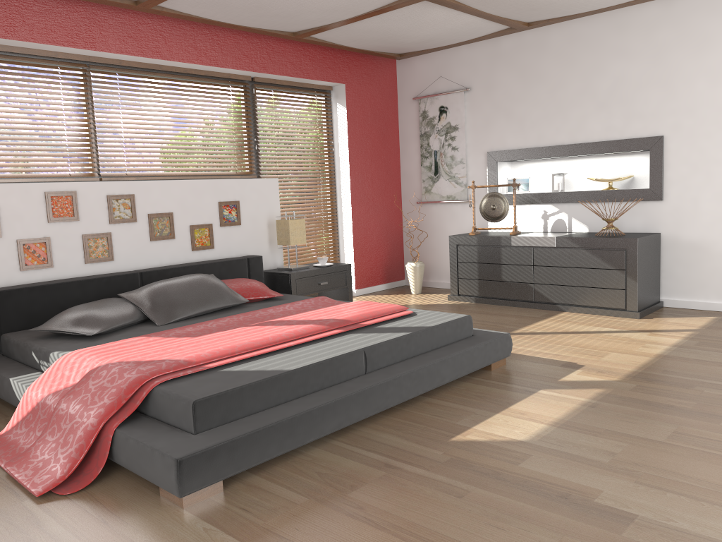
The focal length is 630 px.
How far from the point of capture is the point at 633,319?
469 centimetres

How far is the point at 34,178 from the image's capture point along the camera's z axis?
428cm

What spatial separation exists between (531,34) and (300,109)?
7.26 feet

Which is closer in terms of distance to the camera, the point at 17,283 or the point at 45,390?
the point at 45,390

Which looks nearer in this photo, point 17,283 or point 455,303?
point 17,283

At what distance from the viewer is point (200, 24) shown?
493cm

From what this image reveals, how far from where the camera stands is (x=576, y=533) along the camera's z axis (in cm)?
186

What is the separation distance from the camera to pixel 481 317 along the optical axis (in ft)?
16.5

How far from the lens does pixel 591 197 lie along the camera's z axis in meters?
5.38

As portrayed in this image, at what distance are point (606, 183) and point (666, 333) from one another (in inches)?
70.9

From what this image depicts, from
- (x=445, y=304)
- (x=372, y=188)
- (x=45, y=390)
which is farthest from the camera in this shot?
(x=372, y=188)

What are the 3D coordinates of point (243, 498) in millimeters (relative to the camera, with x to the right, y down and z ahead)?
(-409, 792, 2177)

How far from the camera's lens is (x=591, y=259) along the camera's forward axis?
4.89m

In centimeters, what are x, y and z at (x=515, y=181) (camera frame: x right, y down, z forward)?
(137, -79, 556)

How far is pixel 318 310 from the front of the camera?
3714mm

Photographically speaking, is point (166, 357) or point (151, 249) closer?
point (166, 357)

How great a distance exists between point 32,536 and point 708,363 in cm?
335

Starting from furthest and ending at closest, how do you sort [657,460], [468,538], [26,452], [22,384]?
[22,384] > [26,452] > [657,460] > [468,538]

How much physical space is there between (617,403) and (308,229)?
3.76 metres

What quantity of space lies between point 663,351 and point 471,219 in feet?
9.08

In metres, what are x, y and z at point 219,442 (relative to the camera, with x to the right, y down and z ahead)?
(-0.50, 0.60, 2.20)

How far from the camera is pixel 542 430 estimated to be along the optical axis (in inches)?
104

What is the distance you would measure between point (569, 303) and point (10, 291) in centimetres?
401
